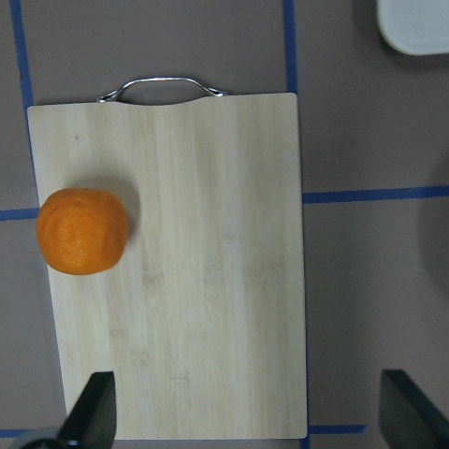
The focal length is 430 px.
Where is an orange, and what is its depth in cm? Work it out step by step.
Position in the image: (81, 222)
Edges: (36, 231), (127, 231)
Size in pixels = 127 − 36 = 91 px
Actual size ≈ 7.1 cm
Distance from the camera = focal length × actual size / size in pixels = 430 × 7.1 / 91 = 33.5 cm
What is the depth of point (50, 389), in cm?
45.2
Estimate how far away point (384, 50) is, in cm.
37.5
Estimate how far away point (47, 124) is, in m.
0.394
